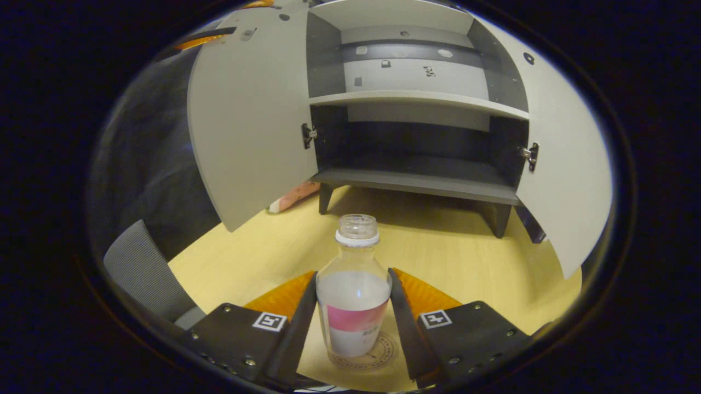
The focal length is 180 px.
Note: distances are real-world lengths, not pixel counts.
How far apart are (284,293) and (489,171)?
0.603m

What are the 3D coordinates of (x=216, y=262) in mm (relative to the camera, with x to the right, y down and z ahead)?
(-330, 170, 308)

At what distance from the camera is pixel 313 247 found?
14.62 inches

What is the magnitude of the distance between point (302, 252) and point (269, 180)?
0.189 metres

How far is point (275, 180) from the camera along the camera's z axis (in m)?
0.283

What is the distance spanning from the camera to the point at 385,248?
1.177 ft

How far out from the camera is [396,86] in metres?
0.449

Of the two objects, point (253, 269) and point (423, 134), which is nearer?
point (253, 269)

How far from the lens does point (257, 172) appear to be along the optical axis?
239mm

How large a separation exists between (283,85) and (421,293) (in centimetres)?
37.7

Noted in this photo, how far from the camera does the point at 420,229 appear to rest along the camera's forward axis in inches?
15.90

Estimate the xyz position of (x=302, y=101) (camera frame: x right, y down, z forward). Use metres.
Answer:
(-0.102, -0.230, 0.297)

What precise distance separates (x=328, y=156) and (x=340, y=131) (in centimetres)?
12.5

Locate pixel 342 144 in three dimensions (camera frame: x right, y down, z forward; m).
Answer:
(-0.032, -0.201, 0.530)

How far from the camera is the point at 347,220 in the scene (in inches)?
4.85

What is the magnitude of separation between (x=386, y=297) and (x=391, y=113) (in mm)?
594

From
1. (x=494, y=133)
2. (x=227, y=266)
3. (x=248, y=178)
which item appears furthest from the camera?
(x=494, y=133)

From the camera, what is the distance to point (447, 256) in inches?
12.54

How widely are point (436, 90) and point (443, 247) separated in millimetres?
527

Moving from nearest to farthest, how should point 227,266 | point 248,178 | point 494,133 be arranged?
point 248,178 < point 227,266 < point 494,133

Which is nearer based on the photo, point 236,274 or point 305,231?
point 236,274

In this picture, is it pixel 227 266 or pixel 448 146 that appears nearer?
pixel 227 266

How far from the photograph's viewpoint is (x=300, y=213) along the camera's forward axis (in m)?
0.493
